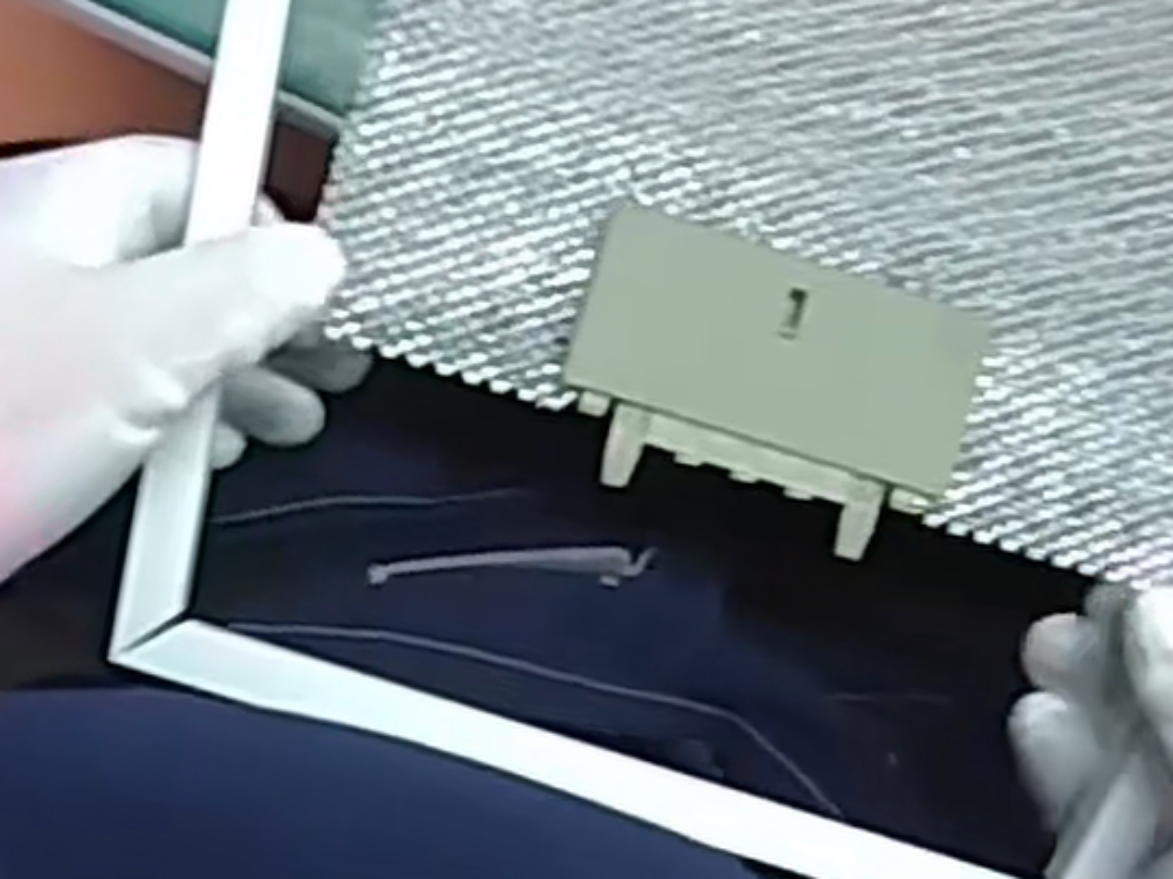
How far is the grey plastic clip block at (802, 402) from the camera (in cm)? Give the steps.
Edge pixels: (573, 327), (961, 448)
Physical span ≈ 8.6 cm
Span in the image = √((961 − 573)² + (448 − 327)²) = 406 px
Focal length ≈ 1610 px
Distance from the camera = focal length × physical span ÷ span in the image = 1610 × 8.6 ÷ 406 = 34.1 cm
